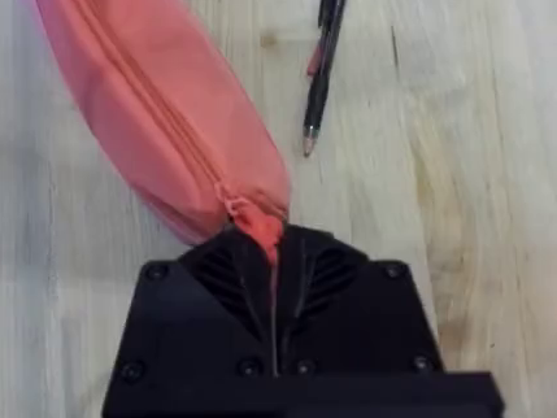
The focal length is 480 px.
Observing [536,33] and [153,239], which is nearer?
[153,239]

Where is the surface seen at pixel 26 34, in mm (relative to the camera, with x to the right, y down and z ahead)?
(-164, -114, 304)

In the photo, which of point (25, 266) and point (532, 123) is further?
point (532, 123)

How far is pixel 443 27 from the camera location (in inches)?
12.79

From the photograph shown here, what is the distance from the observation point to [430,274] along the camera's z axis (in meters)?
0.302

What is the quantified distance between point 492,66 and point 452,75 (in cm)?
2.9

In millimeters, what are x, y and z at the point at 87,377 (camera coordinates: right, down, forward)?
(-112, 99, 280)

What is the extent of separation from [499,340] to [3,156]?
330 millimetres

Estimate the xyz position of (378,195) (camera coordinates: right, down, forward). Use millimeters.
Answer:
(64, -9, 306)

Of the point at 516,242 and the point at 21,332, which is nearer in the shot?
the point at 21,332

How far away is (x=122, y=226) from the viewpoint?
29.3cm

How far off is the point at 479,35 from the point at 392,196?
0.427 feet

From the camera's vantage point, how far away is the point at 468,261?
30.4 centimetres

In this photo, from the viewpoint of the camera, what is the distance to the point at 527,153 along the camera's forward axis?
12.47 inches

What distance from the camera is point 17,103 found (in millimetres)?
298

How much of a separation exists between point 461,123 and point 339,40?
98mm

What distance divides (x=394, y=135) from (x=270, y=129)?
3.19 inches

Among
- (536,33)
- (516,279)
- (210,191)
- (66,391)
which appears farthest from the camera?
(536,33)

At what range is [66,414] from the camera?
0.276m

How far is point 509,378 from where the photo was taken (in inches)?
11.66

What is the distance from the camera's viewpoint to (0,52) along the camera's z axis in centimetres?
30.2

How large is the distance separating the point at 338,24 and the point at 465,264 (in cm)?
17.6

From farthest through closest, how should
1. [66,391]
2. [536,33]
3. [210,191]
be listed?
[536,33], [66,391], [210,191]
